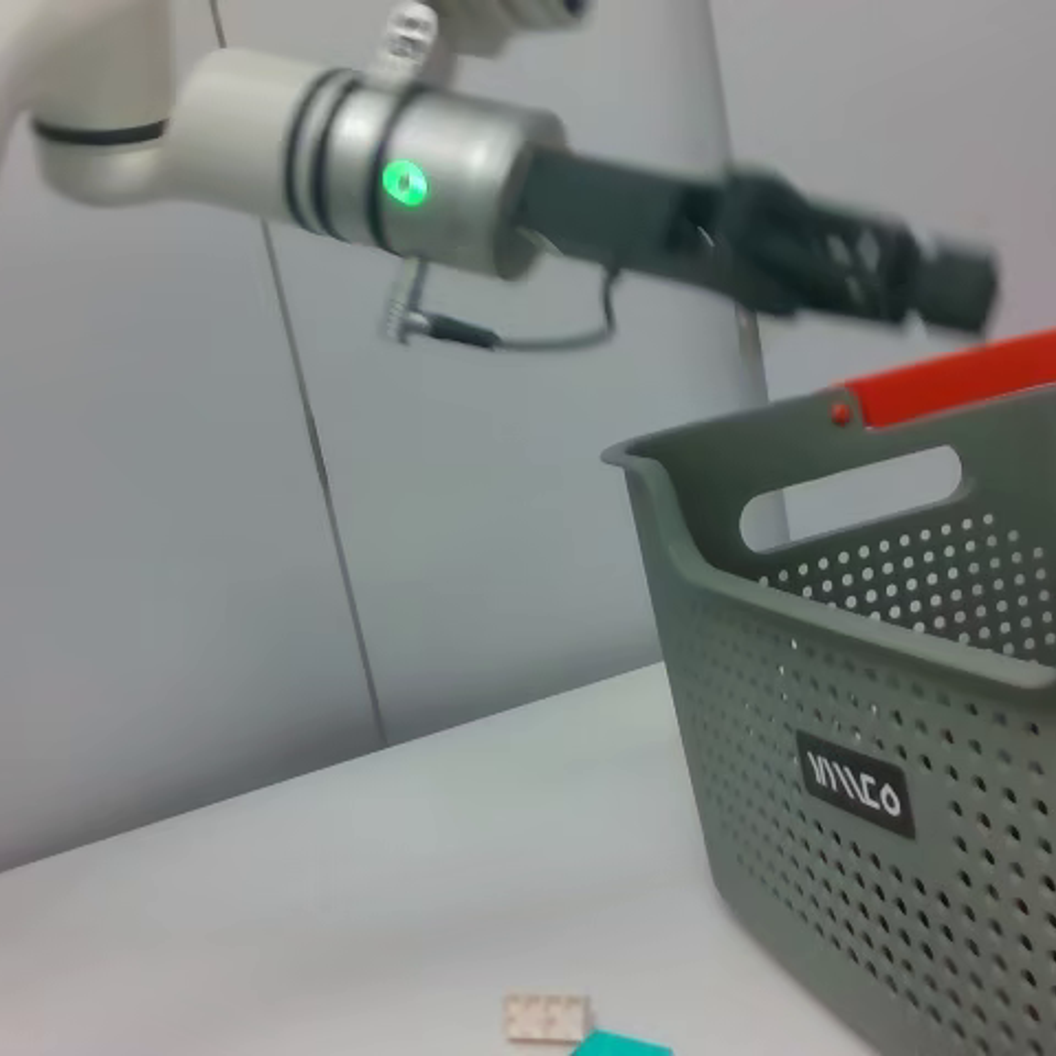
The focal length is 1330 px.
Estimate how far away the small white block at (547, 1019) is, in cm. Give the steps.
Physical size ≈ 3.4 cm
Endpoints: (504, 1019), (590, 1019)
Apparent size = 590 - 504 = 86 px
Distance = focal length · physical size / apparent size = 1330 · 3.4 / 86 = 52.6 cm
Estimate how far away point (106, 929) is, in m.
0.680
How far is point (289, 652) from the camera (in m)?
0.868
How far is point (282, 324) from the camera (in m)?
0.829
